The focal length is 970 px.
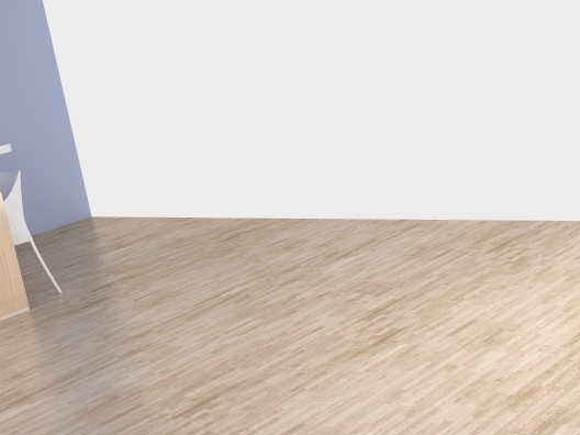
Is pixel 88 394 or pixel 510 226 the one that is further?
pixel 510 226

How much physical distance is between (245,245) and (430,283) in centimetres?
191

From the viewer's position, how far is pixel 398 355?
3.86 m

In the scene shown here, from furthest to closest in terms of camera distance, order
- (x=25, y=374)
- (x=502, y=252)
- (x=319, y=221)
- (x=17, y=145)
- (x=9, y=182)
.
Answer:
1. (x=17, y=145)
2. (x=319, y=221)
3. (x=9, y=182)
4. (x=502, y=252)
5. (x=25, y=374)

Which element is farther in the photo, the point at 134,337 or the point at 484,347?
the point at 134,337

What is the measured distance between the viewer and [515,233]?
540 cm

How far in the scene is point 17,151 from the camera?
27.1 ft

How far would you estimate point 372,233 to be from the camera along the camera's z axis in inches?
238

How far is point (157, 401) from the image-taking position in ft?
12.6

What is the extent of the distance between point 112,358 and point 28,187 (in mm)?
4184

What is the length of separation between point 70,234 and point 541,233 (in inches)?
166

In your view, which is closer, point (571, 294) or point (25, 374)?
point (571, 294)

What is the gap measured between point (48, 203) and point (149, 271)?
8.76ft

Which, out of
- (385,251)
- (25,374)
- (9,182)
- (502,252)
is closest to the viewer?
(25,374)

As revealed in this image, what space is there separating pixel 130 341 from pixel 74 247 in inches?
113

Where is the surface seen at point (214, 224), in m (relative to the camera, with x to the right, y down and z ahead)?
(-0.57, 0.05, 7.31)

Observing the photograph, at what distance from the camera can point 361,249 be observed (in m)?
5.68

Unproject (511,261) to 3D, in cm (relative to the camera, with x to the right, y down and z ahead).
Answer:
(110, 22, 486)

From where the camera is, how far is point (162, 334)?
473cm

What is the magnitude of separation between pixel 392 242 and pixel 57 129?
3.96m

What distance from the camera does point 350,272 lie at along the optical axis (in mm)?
5219

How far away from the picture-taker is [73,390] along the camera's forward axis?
13.6 feet

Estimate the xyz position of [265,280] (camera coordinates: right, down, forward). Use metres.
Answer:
(-0.14, 0.35, 5.39)
